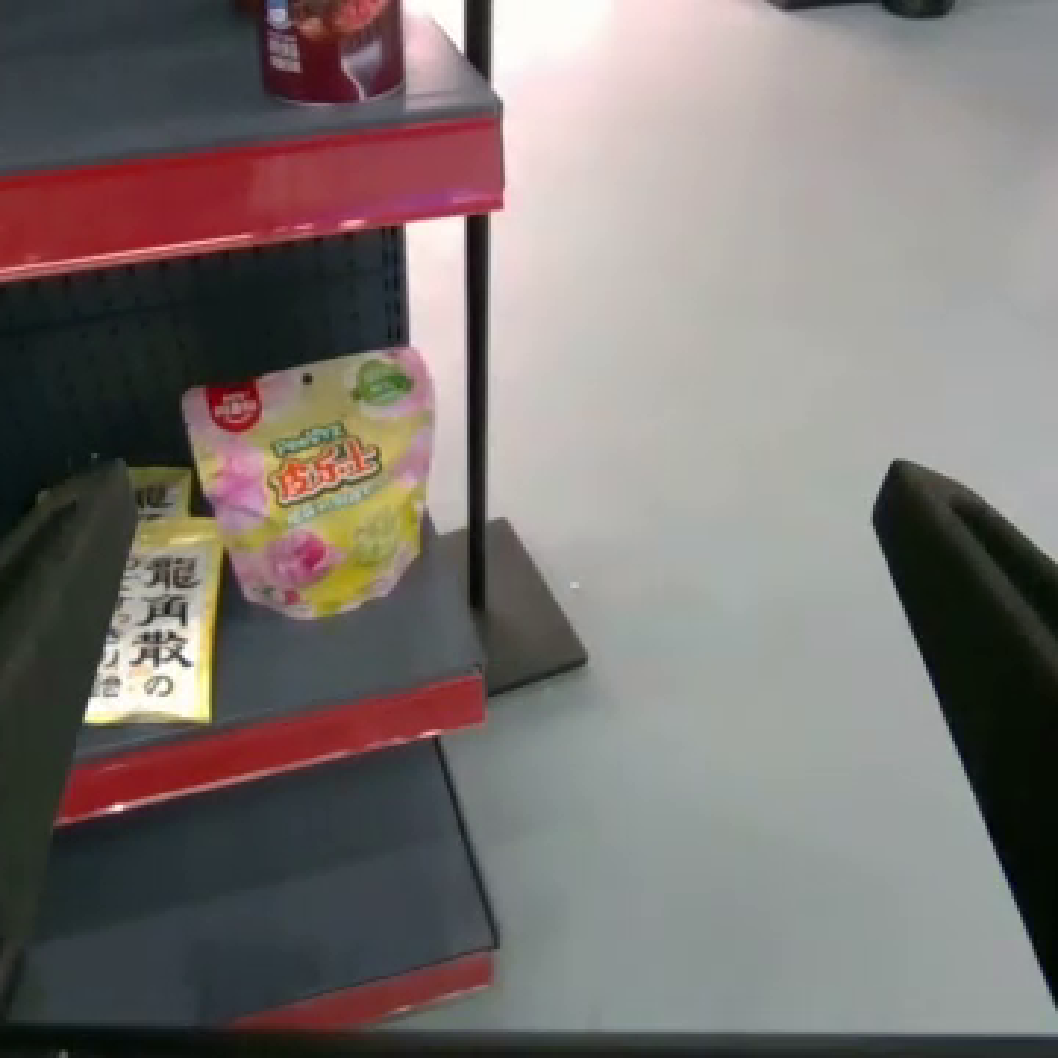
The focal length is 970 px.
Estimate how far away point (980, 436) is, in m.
1.751
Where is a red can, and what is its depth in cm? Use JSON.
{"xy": [321, 77], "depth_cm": 41.3}
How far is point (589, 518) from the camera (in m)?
1.579
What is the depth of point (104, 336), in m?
0.782
